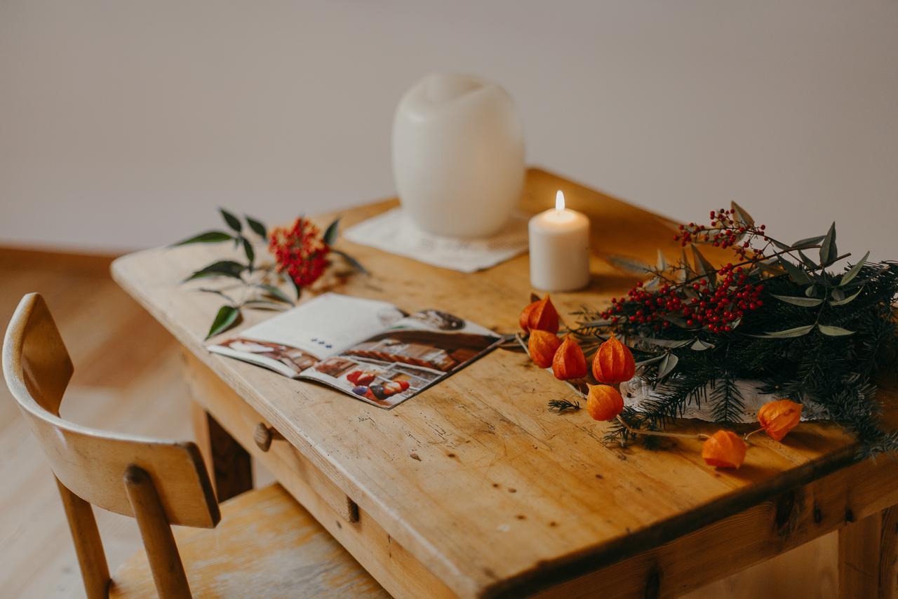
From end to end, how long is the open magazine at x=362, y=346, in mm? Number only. 311
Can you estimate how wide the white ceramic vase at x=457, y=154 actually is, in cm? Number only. 16.2
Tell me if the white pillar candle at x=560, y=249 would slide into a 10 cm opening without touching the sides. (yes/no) Yes
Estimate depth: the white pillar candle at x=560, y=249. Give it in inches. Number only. 61.4
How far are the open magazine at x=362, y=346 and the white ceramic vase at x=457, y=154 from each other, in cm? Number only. 32.8
